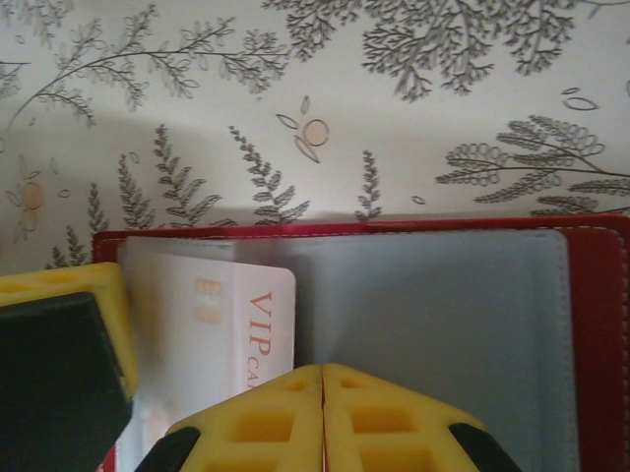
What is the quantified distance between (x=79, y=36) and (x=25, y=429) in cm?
13.4

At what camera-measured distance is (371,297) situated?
0.092 metres

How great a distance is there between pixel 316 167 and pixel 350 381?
56 millimetres

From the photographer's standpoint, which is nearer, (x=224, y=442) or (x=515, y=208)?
(x=224, y=442)

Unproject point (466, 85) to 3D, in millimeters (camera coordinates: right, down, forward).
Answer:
(35, -36, 91)

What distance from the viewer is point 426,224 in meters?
0.095

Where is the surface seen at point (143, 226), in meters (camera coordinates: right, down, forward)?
(-0.060, -0.003, 0.132)

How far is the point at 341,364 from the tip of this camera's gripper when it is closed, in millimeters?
7

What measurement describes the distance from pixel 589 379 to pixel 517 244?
0.102 ft

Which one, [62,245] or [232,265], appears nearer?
[232,265]

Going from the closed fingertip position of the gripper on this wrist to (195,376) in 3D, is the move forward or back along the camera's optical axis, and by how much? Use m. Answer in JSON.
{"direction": "forward", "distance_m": 0.020}

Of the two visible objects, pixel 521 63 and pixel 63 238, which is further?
pixel 63 238

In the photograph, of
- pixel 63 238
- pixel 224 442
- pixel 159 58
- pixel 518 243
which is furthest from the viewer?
pixel 63 238

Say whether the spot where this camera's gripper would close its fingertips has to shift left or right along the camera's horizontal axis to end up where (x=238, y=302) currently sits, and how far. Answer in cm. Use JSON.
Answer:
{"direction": "left", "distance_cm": 2.3}

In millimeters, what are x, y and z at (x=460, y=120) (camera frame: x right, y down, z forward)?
(34, -28, 91)

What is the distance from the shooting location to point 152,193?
0.130 m

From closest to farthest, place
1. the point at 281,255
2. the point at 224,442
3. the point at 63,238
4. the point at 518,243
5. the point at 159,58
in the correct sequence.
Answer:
the point at 224,442 → the point at 518,243 → the point at 281,255 → the point at 159,58 → the point at 63,238

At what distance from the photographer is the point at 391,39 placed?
9.7 cm

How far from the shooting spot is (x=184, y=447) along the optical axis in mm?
58

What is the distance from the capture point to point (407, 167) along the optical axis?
0.097 metres

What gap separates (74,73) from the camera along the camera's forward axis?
0.142 meters

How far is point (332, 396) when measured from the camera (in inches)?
2.88

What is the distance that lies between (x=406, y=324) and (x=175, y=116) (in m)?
0.096

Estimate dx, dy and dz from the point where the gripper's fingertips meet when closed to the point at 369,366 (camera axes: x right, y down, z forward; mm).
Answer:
(11, -4, 0)

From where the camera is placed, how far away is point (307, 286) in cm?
9.9

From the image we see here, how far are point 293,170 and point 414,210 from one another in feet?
0.117
